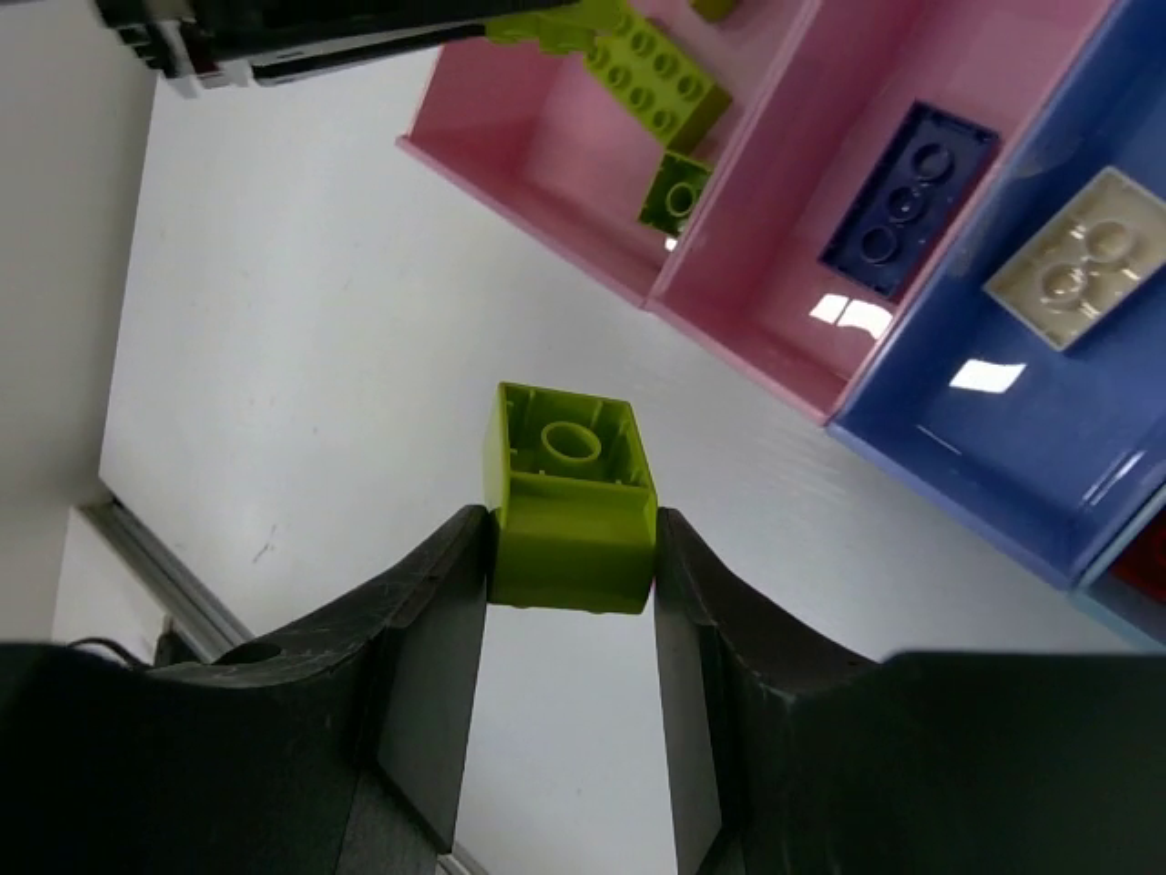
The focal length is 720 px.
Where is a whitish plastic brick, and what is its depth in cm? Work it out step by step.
Position in the image: (1090, 256)
Edge pixels: (1049, 220), (1126, 297)
Apparent size = √((1126 − 1049)² + (297 − 220)²) = 109 px
True size ≈ 3.3 cm
Distance = focal length × true size ÷ apparent size = 720 × 3.3 ÷ 109 = 21.8 cm
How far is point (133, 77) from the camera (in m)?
0.574
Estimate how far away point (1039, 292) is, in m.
0.231
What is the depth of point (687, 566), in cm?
10.7
